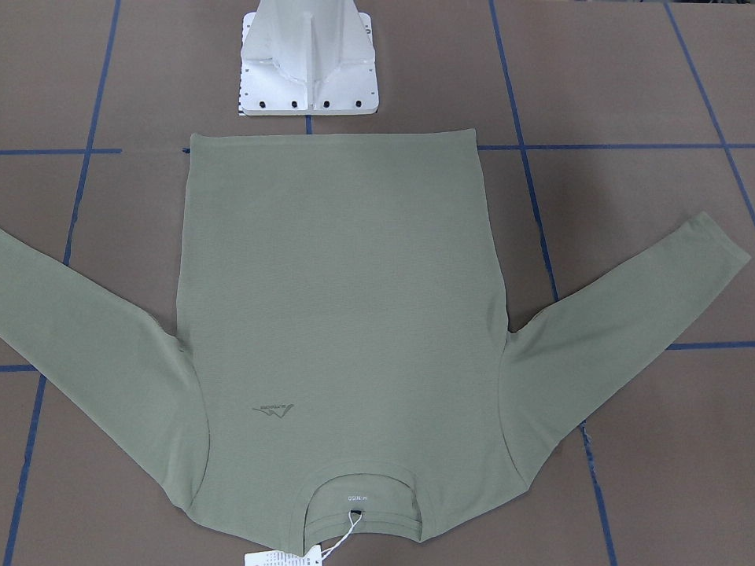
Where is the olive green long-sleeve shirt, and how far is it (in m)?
(342, 316), 0.860 m
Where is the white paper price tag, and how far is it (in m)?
(313, 556), 0.715 m
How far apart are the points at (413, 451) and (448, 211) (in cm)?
41.7
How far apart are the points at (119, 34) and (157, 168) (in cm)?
34.7
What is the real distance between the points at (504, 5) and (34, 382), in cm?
116.4
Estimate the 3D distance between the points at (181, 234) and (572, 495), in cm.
72.1
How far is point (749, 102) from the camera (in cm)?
109.2
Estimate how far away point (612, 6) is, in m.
1.191
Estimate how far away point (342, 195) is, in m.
0.959
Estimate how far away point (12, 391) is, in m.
0.791
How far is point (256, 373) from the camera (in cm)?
81.6
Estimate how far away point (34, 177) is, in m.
0.954
